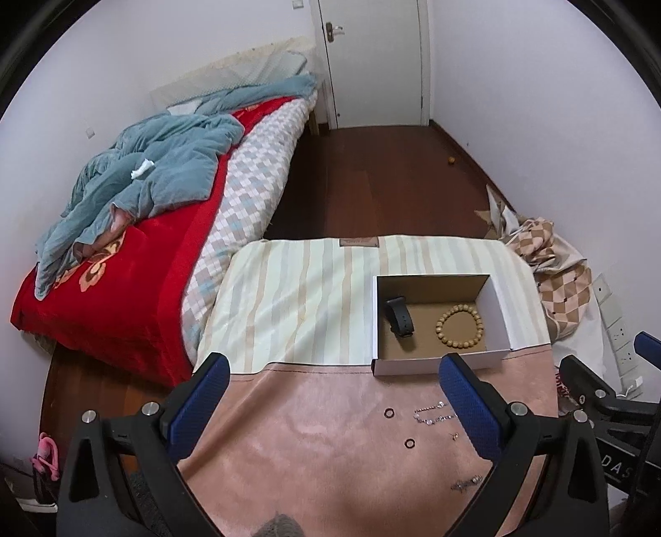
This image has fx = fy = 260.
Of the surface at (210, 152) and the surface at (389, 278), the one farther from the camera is the surface at (210, 152).
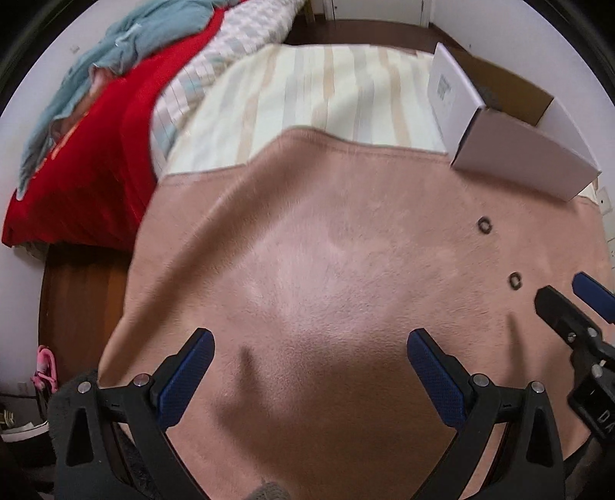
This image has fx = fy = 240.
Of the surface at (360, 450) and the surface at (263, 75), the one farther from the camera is the surface at (263, 75).
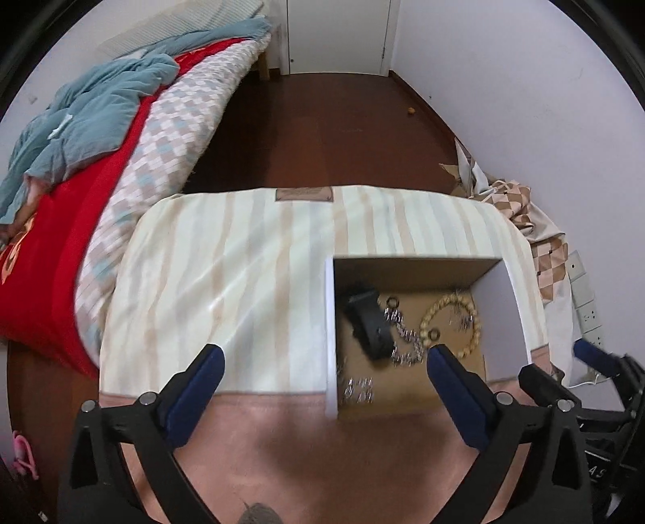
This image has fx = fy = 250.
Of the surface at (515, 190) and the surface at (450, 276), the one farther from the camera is the surface at (515, 190).
